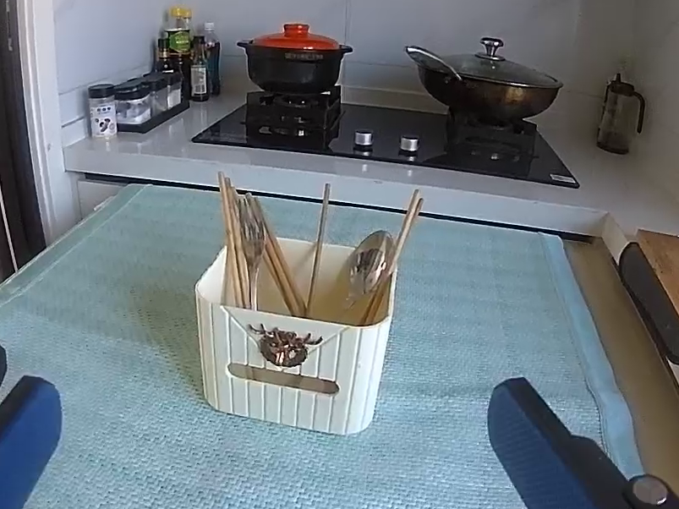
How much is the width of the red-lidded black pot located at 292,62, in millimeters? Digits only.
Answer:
202
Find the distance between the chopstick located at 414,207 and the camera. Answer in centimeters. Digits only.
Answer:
46.3
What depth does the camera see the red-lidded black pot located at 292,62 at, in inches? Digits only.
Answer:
41.2
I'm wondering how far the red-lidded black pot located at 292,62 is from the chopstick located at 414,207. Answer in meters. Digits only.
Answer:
0.672
